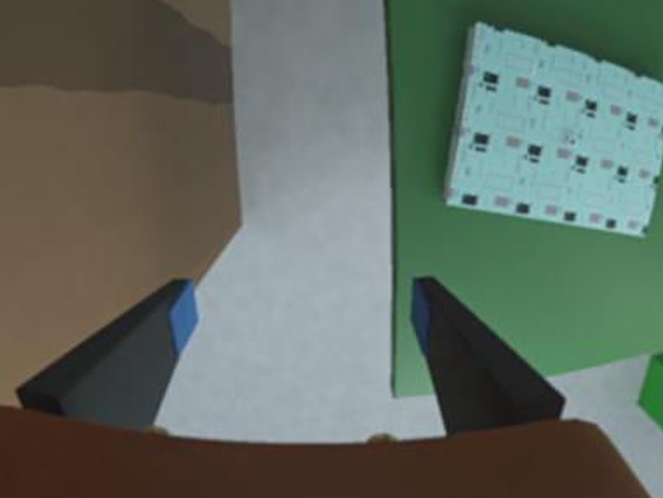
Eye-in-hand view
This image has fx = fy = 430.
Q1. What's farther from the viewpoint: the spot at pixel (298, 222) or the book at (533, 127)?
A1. the spot at pixel (298, 222)

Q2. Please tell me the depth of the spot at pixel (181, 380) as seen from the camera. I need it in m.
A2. 1.496 metres

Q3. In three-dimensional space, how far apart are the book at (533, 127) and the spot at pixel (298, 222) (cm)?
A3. 101.0 centimetres

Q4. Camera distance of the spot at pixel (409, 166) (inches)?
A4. 15.3 inches

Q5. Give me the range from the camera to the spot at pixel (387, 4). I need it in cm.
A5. 34.6 centimetres

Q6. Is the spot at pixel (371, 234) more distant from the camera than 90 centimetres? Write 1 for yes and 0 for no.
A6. 1

